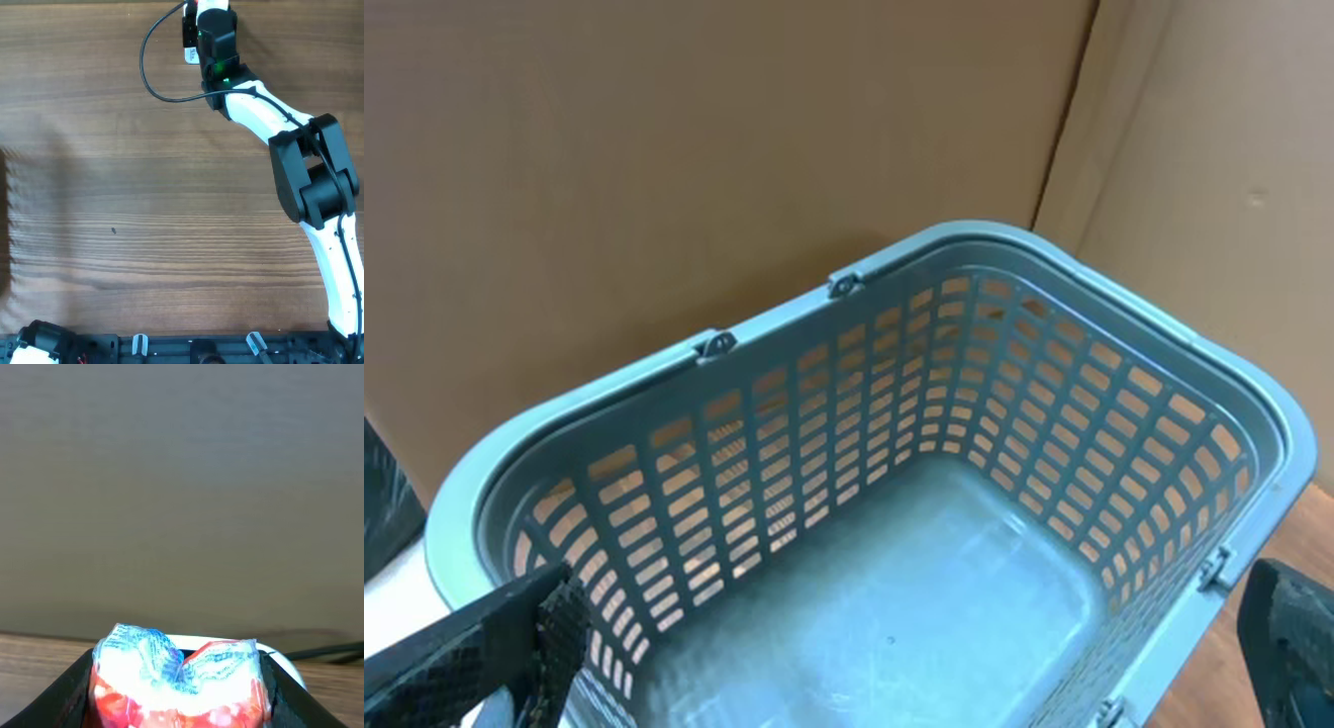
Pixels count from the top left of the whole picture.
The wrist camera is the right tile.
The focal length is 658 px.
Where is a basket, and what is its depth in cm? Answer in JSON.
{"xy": [1157, 365], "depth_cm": 46.9}
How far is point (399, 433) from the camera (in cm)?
48.1
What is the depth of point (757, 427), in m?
0.448
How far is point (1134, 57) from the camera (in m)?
0.738
